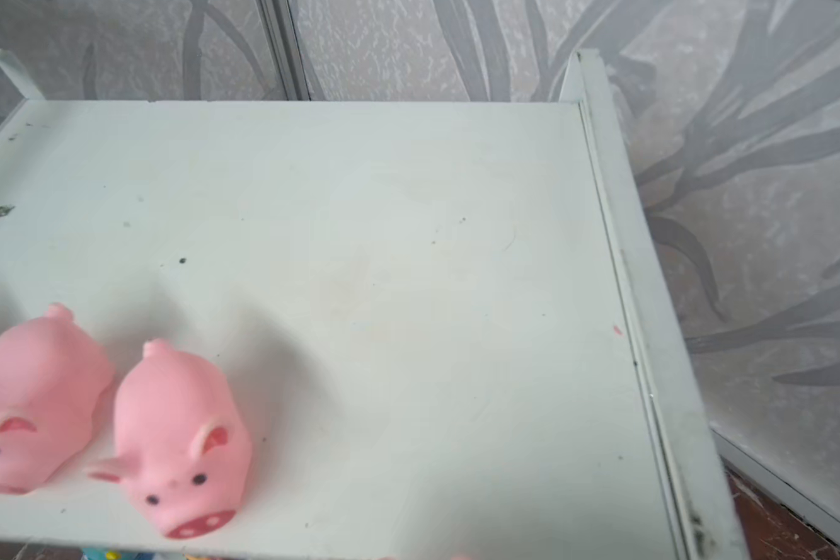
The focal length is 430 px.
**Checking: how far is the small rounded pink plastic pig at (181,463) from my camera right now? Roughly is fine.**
10 centimetres from the camera.

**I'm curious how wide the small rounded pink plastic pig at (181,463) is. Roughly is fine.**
That'd be about 4 centimetres.

